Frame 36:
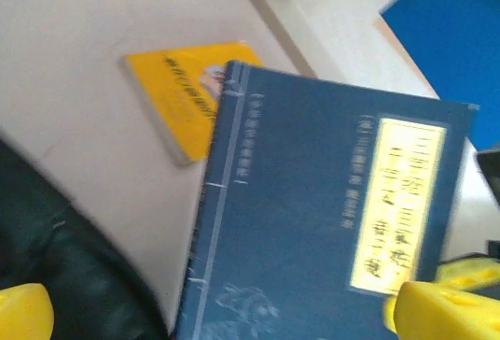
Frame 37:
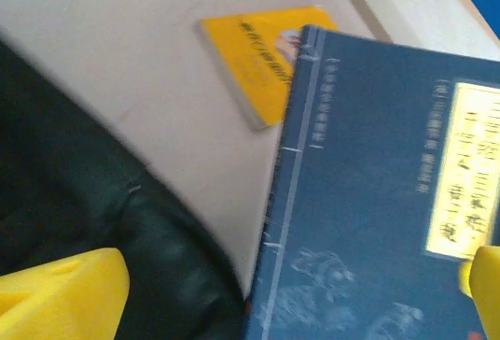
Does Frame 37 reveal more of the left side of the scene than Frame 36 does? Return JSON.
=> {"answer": "yes"}
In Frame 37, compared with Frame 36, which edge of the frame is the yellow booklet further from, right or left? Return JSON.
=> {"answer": "left"}
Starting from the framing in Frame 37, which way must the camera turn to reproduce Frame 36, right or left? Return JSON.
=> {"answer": "right"}
